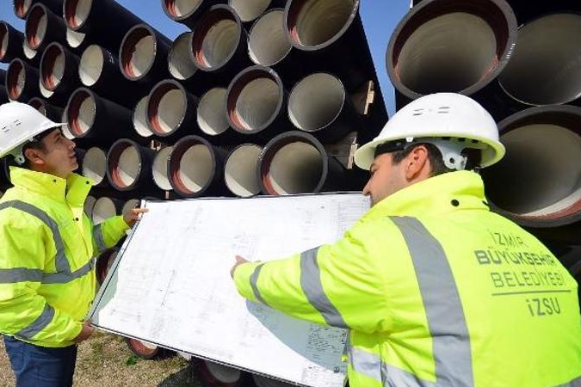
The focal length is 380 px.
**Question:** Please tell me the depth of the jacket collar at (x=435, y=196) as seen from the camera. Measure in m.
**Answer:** 0.810 m.

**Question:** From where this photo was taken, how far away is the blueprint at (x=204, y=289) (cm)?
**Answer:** 135.8 cm.

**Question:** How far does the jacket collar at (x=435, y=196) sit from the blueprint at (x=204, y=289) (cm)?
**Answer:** 83.4 cm.

